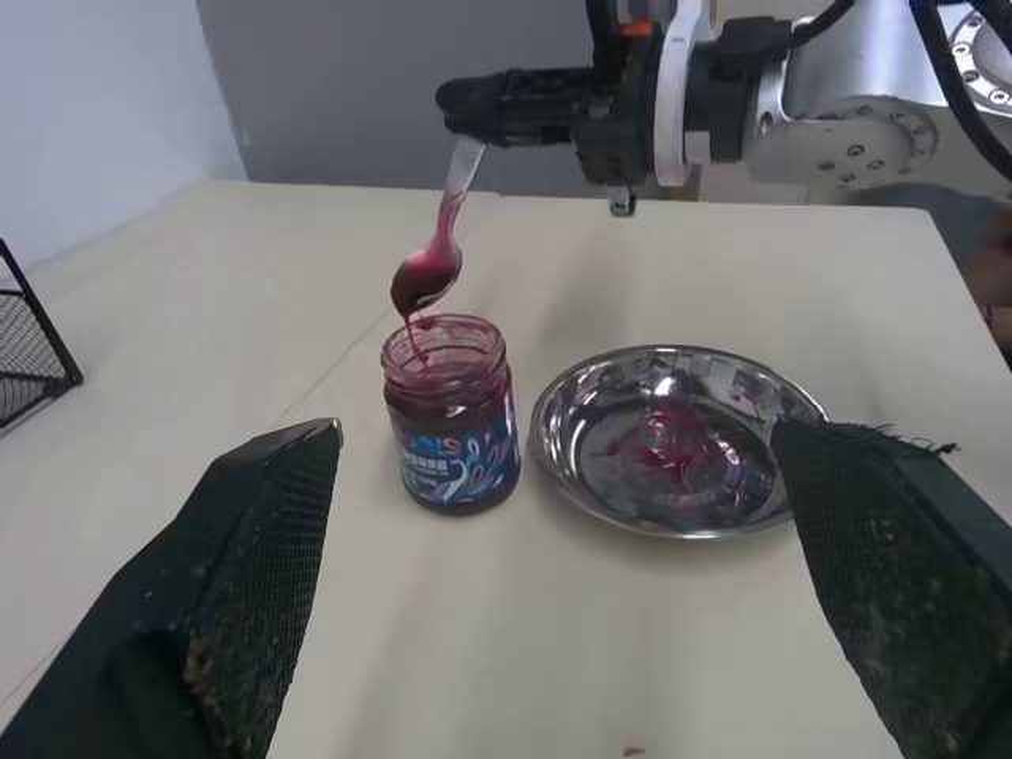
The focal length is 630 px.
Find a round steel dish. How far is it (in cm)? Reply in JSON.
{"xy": [652, 434], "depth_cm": 31.6}
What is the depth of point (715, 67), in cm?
23.3
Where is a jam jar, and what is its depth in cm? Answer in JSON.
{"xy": [448, 391], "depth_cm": 24.9}
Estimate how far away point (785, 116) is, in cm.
23.3
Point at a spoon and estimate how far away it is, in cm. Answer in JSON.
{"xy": [430, 269], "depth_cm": 27.2}
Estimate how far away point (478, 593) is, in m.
0.257
